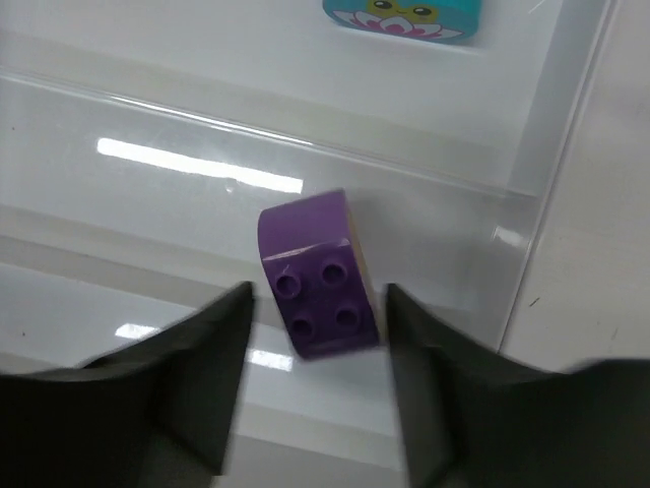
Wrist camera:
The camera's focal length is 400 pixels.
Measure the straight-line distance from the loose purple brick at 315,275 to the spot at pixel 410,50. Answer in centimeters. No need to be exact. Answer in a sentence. Measured point to point, the loose purple brick at 315,275 and the spot at pixel 410,50 are 12 cm apart.
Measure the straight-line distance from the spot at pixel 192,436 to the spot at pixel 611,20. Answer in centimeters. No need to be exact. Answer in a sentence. Measured point to point, the spot at pixel 192,436 and the spot at pixel 611,20 are 23 cm apart.
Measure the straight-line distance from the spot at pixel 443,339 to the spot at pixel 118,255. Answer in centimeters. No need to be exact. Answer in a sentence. Measured point to point, the spot at pixel 443,339 and the spot at pixel 118,255 are 17 cm apart.
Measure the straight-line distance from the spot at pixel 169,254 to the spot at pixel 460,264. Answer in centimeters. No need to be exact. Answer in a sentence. Measured point to point, the spot at pixel 169,254 and the spot at pixel 460,264 are 14 cm apart.
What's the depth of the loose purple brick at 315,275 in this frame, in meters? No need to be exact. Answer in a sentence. The camera is separated from the loose purple brick at 315,275 by 0.13 m.
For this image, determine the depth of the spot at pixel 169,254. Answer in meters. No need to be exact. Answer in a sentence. From the viewpoint of this photo, the spot at pixel 169,254 is 0.20 m away.
